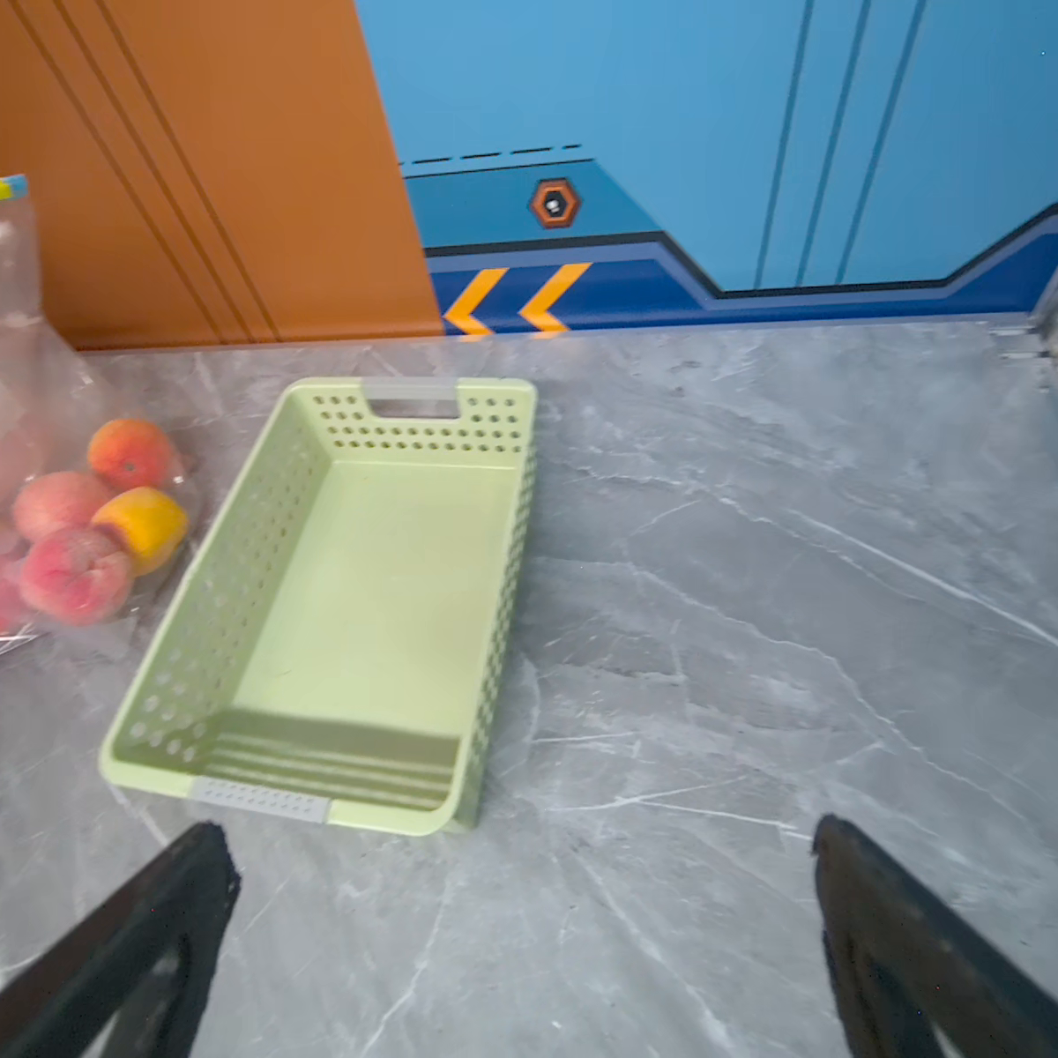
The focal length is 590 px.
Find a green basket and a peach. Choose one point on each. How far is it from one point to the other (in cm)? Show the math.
Green basket: pixel (311, 699), depth ~ 41.7 cm
Peach: pixel (76, 575), depth ~ 42.2 cm
Offset in the image plane ~ 18.7 cm
Depth offset = 42.2 - 41.7 = 0.5 cm
Distance = sqrt(offset in the image plane**2 + depth offset**2) = sqrt(18.7**2 + 0.5**2) = 18.7 cm
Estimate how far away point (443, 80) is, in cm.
47.4
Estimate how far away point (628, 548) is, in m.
0.452
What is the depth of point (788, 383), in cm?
52.3
